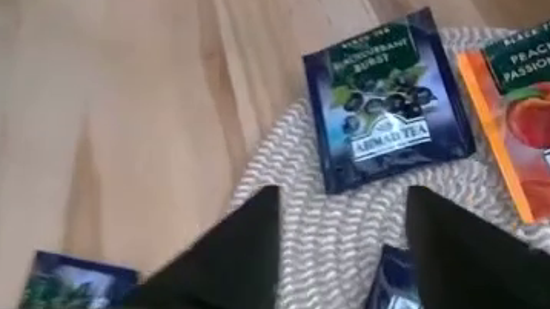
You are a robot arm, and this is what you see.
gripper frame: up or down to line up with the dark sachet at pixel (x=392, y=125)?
Down.
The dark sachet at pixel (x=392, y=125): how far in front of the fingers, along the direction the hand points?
About 0.104 meters.
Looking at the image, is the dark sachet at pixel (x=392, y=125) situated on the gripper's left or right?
Right.
